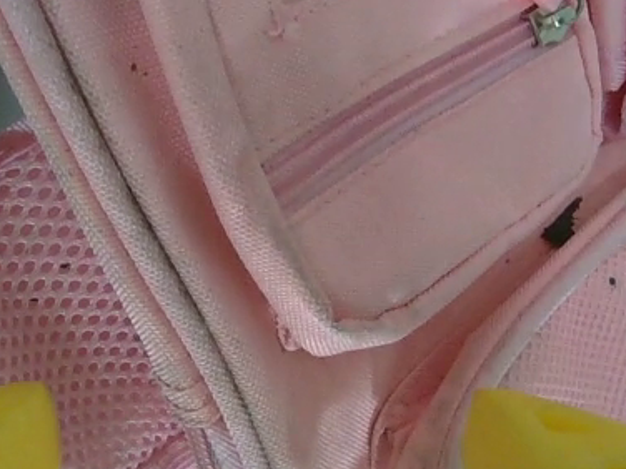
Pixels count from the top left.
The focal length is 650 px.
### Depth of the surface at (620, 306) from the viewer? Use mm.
~155 mm

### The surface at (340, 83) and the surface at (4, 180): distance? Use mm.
~58 mm

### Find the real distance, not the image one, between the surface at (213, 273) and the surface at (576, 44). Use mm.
~107 mm

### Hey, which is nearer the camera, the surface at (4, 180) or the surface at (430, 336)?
the surface at (4, 180)

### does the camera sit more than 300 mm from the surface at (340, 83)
nope

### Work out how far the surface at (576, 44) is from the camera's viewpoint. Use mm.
~155 mm

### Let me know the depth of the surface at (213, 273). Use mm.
~101 mm

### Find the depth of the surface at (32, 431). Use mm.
~83 mm

